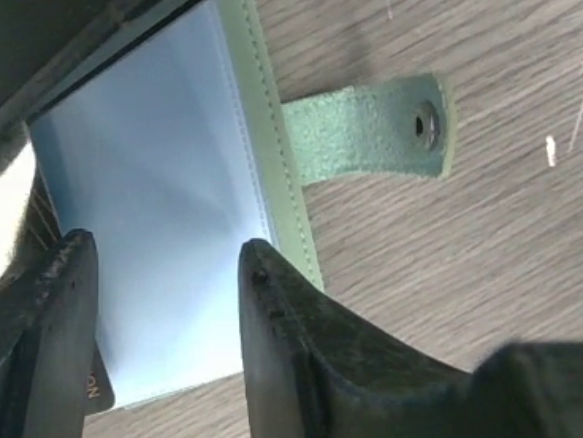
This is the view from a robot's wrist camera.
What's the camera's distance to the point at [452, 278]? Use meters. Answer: 0.199 m
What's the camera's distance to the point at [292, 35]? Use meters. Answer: 0.166 m
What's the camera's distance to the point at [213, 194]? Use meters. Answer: 0.163 m
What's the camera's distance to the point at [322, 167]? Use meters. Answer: 0.169 m
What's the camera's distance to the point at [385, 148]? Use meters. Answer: 0.154 m
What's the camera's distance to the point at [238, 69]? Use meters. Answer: 0.160 m
